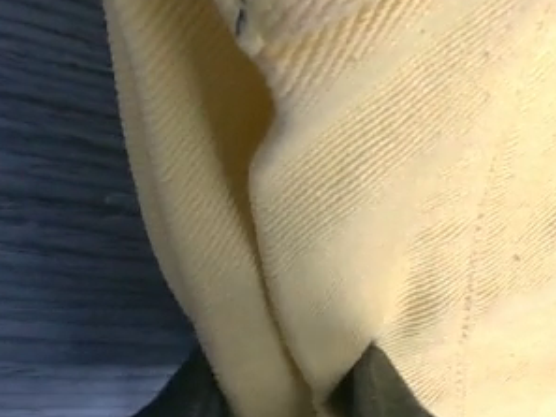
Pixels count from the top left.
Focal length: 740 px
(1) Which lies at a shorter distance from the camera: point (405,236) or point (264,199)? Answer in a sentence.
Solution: Of point (405,236) and point (264,199), the camera is closer to point (264,199).
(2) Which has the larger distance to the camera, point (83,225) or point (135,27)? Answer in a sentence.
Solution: Between point (83,225) and point (135,27), the one lying at greater depth is point (83,225).
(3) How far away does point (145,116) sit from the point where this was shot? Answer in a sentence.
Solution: Looking through the camera, point (145,116) is about 100mm away.
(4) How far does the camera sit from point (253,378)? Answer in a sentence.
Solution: In camera coordinates, point (253,378) has a depth of 118mm.
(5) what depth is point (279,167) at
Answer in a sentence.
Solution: The camera is separated from point (279,167) by 101mm.
